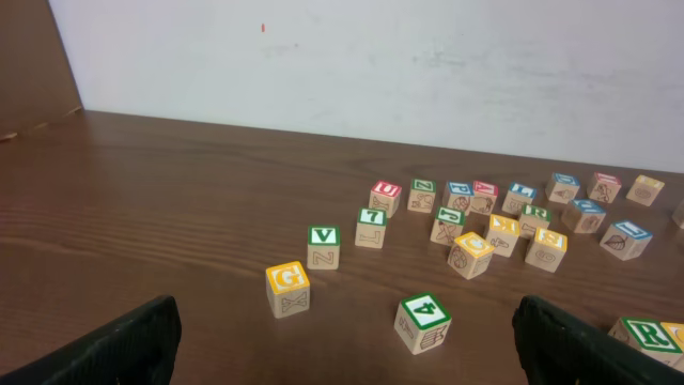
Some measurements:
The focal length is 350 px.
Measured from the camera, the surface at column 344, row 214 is 423mm away.
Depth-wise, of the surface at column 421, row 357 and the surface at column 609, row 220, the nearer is the surface at column 421, row 357.
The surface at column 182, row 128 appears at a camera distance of 605mm.
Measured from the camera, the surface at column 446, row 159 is 571mm away.
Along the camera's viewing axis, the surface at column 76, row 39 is 589mm out.
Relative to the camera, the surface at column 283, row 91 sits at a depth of 598mm.
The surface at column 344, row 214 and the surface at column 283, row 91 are 286mm apart.
